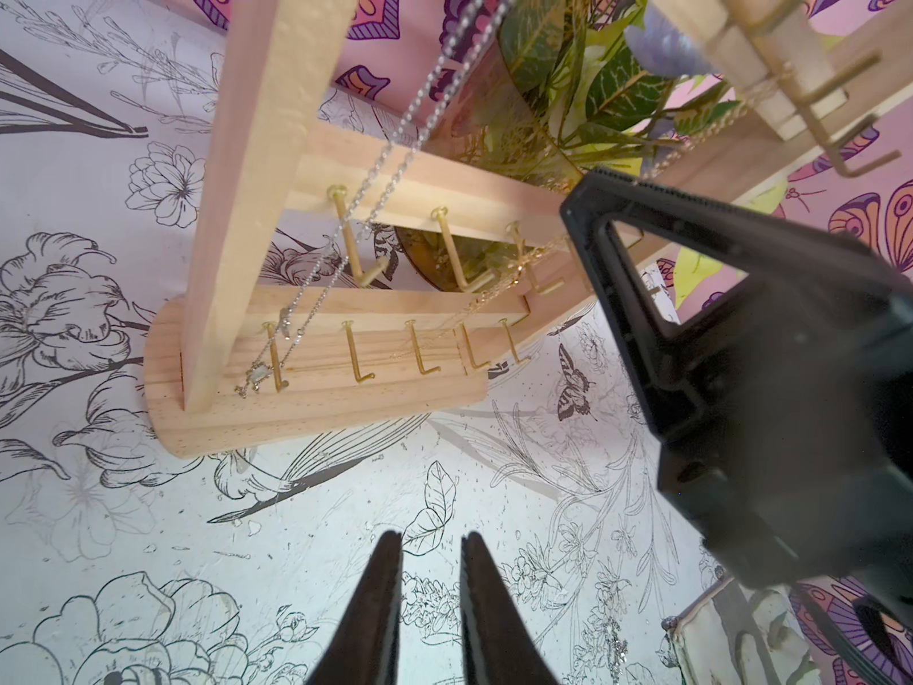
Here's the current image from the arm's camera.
> Starting from the centre of the picture, which direction leads away from the flower located at <165, 174>, right or left?
right
> Setting something down next to the flower located at <165, 174> but not between the flower located at <165, 174> and the gold hook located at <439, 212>, which side of the flower located at <165, 174> should it go, left or right?
left
> Assuming the flower located at <165, 174> and the gold hook were identical in real size, which would cover fewer pixels, the flower located at <165, 174> or the gold hook?
the flower
> If both were the same real size, which would look bigger in the photo: the gold hook or the flower located at <165, 174>?
the gold hook
